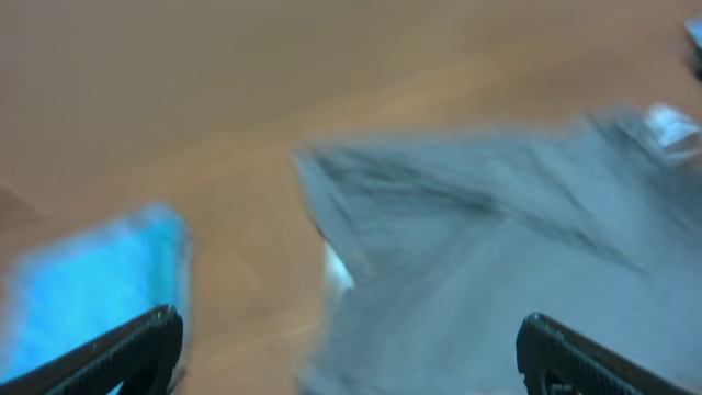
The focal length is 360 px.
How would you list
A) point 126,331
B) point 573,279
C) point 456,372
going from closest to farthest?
point 126,331
point 456,372
point 573,279

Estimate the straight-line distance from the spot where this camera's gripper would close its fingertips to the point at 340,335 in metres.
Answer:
0.339

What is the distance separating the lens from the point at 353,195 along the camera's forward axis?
1.746ft

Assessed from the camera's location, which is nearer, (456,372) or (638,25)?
(456,372)

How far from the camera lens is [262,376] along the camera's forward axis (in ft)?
1.294

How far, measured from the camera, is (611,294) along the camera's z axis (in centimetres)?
39.5

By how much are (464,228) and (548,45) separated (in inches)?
18.54

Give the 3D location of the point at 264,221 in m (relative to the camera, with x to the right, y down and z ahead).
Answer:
(-0.129, 0.033, 0.526)

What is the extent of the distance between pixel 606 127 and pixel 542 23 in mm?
306

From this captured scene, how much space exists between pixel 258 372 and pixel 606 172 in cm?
52.6

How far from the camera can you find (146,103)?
570 millimetres

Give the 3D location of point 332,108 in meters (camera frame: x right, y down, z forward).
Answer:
(-0.036, -0.169, 0.666)

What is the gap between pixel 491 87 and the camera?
0.642 meters

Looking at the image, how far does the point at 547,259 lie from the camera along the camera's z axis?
43.0 cm

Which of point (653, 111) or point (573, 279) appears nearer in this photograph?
point (573, 279)

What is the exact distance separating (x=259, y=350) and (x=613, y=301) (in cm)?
40.3

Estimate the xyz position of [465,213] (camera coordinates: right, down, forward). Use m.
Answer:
(0.155, 0.020, 0.486)

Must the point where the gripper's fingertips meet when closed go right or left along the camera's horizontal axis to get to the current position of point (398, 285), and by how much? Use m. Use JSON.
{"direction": "right", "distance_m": 0.058}

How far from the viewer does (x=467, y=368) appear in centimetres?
37.0

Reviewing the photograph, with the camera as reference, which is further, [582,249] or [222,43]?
[222,43]

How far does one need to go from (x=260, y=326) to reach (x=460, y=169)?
0.352m

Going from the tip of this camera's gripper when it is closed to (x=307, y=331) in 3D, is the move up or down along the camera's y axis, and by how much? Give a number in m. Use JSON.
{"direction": "down", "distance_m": 0.123}

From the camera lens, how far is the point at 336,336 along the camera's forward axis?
41.1cm

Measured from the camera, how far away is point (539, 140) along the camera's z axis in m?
0.548

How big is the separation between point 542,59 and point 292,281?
0.611m

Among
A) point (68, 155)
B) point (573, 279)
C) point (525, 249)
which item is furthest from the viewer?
point (68, 155)

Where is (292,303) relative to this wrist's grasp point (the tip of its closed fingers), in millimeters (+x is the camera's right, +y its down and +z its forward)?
(-73, 96, 347)
